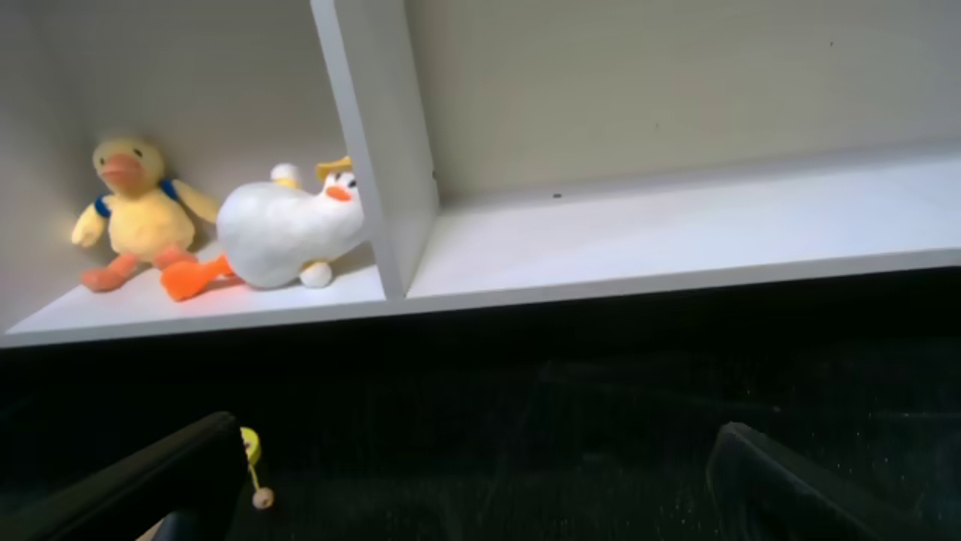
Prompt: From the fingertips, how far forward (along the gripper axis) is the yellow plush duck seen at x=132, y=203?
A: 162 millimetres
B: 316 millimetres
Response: B

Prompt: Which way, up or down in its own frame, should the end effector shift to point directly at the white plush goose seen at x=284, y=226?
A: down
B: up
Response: A

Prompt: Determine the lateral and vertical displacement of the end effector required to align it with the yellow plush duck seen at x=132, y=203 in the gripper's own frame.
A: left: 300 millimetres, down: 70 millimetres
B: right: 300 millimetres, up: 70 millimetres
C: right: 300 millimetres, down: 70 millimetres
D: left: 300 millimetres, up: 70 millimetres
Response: A

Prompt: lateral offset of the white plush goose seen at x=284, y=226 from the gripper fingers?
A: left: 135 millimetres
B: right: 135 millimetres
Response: A

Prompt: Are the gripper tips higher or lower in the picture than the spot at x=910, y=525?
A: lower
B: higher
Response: B

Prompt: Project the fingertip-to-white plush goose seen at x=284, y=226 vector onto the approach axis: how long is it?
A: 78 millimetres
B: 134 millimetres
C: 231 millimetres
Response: C

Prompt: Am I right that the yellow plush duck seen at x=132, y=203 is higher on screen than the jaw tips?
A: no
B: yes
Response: B

